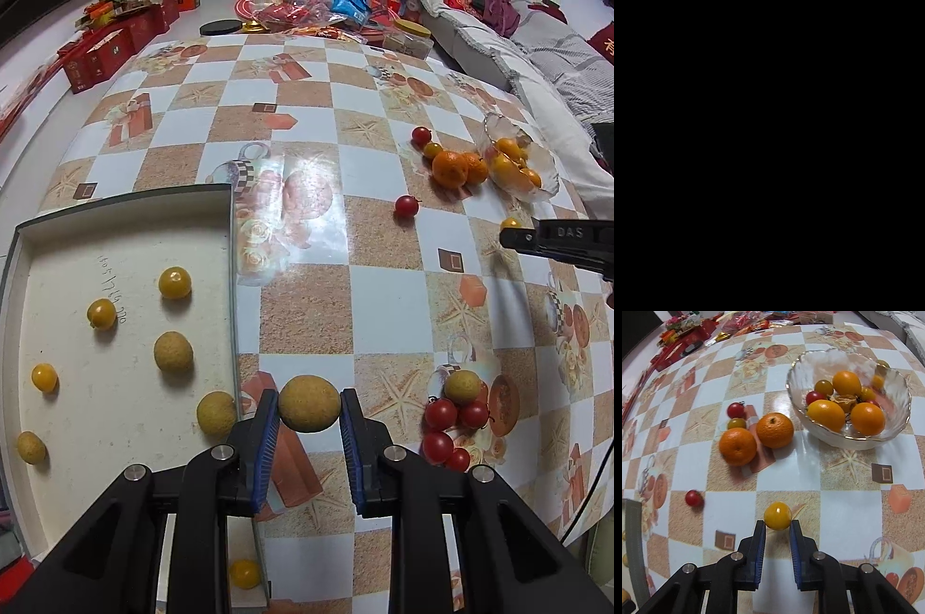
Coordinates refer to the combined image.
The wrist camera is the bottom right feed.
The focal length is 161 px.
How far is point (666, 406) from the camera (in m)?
0.244
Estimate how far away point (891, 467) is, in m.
0.135
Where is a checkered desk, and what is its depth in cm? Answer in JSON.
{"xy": [846, 505], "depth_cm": 13.9}
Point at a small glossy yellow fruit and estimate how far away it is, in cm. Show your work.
Pixel: (777, 515)
Opposite edges: (777, 501), (777, 530)
Size in pixels = 530 - 501 = 29 px
Physical size: about 2.2 cm
Depth = focal length * physical size / size in pixels = 161 * 2.2 / 29 = 12.2 cm
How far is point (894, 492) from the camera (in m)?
0.129
